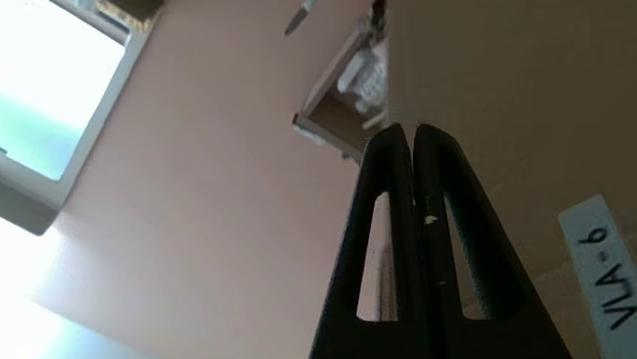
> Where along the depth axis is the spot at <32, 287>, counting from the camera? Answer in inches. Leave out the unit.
72.7
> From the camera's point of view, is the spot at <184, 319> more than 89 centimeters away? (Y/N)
Y
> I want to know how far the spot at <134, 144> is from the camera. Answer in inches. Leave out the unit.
63.3
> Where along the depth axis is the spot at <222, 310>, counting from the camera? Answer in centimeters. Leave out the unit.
185.5
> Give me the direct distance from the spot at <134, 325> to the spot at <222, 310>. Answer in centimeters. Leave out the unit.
29.0
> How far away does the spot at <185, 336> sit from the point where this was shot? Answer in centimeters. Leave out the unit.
190.6
